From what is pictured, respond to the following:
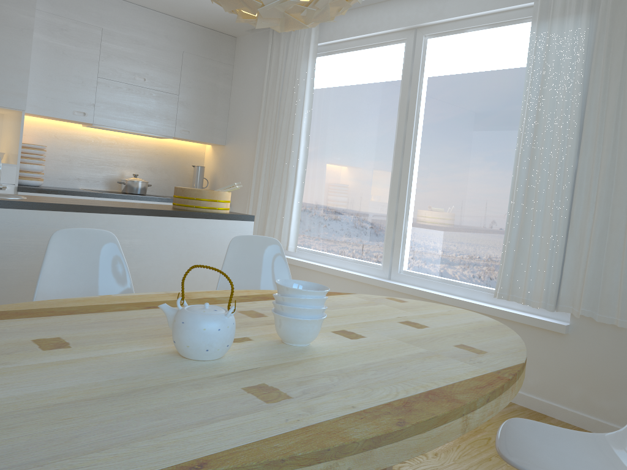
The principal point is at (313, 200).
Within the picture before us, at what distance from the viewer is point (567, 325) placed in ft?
10.1

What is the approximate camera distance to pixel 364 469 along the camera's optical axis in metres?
0.93

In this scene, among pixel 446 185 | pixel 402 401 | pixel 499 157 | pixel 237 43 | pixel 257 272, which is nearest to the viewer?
pixel 402 401

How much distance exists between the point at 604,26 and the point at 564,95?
0.41 metres

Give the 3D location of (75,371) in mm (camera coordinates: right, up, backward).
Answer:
(-480, -344, -1091)

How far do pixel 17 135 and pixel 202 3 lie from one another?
1898 millimetres

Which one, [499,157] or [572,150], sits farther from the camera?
[499,157]

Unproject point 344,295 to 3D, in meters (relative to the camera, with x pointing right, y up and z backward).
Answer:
(0.13, -0.39, -2.25)

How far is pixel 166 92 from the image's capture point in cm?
528

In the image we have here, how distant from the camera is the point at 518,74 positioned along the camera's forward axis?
3.51m

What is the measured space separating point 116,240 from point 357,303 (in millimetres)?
1031

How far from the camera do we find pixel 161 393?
3.37 feet

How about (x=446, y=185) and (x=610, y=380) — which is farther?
(x=446, y=185)

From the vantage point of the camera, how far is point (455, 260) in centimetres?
375

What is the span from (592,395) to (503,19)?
2.37 metres

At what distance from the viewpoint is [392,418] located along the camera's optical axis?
1.02 meters

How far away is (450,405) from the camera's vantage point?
112cm

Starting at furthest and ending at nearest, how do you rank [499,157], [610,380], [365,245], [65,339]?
[365,245] > [499,157] > [610,380] > [65,339]

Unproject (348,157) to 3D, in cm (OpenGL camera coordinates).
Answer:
(30, 36, -457)

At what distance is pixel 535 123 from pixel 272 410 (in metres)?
2.74

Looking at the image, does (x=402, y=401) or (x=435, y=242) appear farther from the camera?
(x=435, y=242)

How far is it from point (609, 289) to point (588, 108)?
0.99 m

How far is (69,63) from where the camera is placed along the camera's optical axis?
15.2 ft
